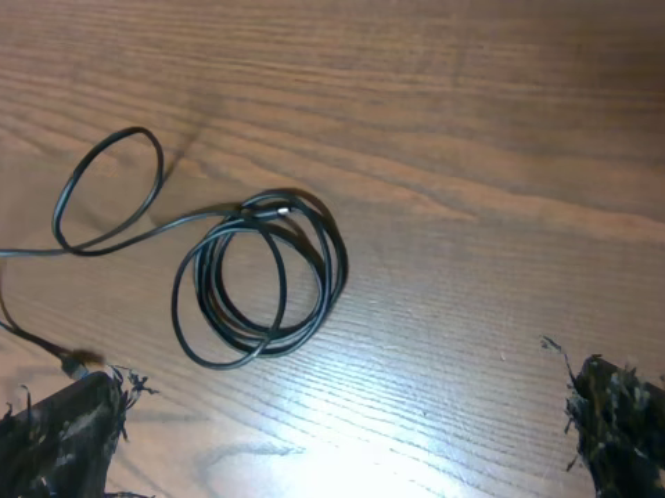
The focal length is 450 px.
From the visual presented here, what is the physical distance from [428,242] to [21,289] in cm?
36.4

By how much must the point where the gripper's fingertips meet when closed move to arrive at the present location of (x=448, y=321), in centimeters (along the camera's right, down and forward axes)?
(7.3, 1.2, 19.2)

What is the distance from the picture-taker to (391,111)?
30.0 centimetres

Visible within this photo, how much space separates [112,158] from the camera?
1.226 ft

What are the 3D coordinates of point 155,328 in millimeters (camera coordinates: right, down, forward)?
(-140, 63, 358)

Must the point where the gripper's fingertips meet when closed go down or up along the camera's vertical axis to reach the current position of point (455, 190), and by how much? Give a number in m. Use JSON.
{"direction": "up", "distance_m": 0.072}

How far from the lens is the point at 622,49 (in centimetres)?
25.7

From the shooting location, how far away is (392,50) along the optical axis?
0.984 ft

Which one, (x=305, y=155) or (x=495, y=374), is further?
(x=305, y=155)

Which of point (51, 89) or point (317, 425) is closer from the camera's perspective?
point (317, 425)

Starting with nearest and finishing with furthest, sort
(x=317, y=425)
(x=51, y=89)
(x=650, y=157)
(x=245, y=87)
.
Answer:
(x=650, y=157)
(x=317, y=425)
(x=245, y=87)
(x=51, y=89)

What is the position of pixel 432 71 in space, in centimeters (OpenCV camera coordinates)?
(6.6, -11.6, 29.1)

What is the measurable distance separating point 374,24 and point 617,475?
297mm

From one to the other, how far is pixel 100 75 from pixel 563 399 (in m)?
0.42

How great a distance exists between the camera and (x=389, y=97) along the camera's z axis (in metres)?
0.30

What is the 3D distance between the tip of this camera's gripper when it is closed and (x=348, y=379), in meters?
0.22

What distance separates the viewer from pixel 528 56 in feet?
0.90

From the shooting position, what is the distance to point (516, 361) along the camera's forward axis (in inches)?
10.77

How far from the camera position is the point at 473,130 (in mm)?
283

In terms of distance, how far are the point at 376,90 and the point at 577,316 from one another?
191 millimetres

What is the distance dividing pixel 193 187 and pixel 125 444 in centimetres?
21.8

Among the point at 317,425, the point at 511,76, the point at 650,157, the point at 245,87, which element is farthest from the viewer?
the point at 245,87

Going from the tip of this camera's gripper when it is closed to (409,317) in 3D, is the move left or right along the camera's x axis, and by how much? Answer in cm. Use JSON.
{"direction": "right", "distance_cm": 5.0}

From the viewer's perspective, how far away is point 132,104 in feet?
1.21

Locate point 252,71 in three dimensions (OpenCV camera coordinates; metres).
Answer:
(-0.059, -0.132, 0.333)

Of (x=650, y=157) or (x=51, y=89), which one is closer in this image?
(x=650, y=157)

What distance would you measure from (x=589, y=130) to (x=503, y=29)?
8.2cm
